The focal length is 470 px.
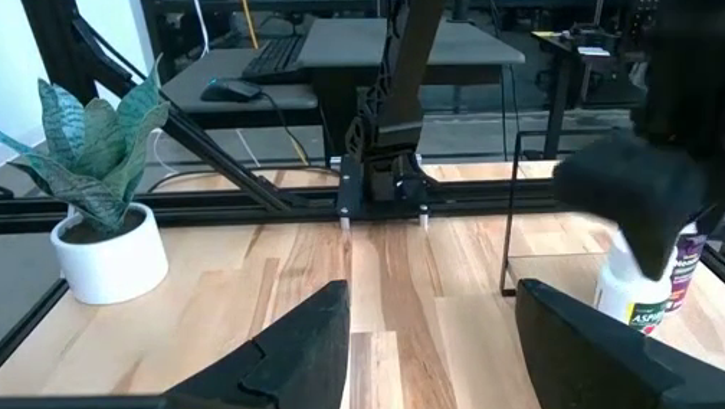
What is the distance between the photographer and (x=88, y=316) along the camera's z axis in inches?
19.20

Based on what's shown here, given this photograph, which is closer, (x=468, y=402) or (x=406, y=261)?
(x=468, y=402)

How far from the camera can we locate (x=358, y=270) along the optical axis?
0.54 m

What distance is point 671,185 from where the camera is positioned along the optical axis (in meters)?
0.22

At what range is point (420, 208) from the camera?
61.9 cm

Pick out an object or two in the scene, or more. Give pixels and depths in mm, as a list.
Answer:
- green spiky plant [98, 174]: 458 mm

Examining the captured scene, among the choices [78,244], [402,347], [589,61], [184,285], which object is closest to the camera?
[402,347]

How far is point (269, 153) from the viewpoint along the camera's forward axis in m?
1.00

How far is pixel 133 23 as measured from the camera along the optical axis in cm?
305.2

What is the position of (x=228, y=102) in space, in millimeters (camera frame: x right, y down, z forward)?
(-264, -200, 946)

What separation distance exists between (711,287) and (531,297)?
0.44 meters

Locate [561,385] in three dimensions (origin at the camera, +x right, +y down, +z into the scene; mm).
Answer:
(36, 32, 79)

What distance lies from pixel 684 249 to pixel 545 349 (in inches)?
13.15

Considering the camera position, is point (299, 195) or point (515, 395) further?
point (299, 195)

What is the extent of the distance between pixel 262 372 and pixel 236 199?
630mm

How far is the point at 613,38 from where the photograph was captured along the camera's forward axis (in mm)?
2143

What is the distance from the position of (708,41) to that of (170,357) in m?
0.47

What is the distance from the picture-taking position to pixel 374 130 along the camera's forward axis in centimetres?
58.1
